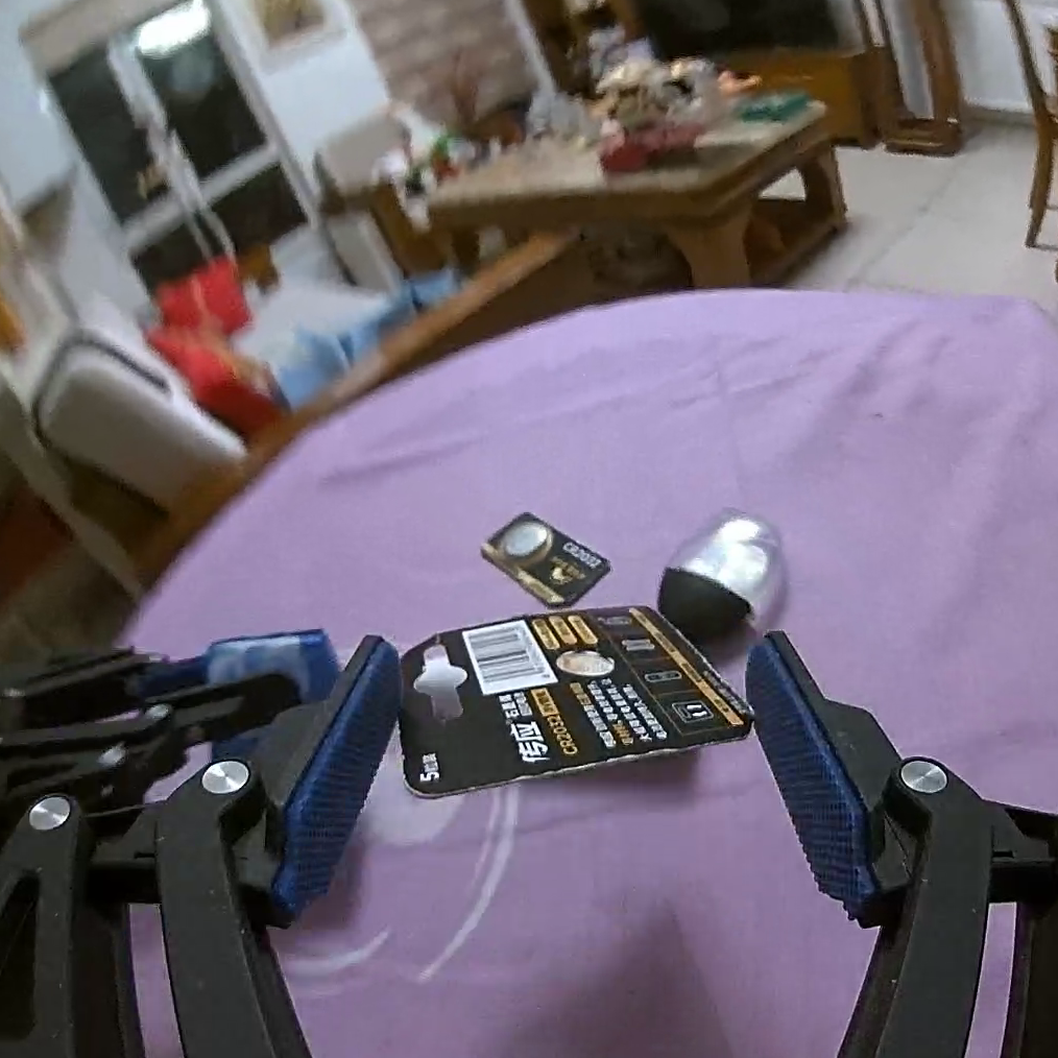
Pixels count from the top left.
Question: the small battery pack how wide
[centimetres] Just the number.
Answer: 2.8

Question: Give me the direct distance from the small battery pack at column 548, row 573 to the black battery card at column 579, row 703. [centimetres] Just the number.
Answer: 13.0

Question: Compare the depth of the black battery card and the small battery pack. Which is farther?
Answer: small battery pack

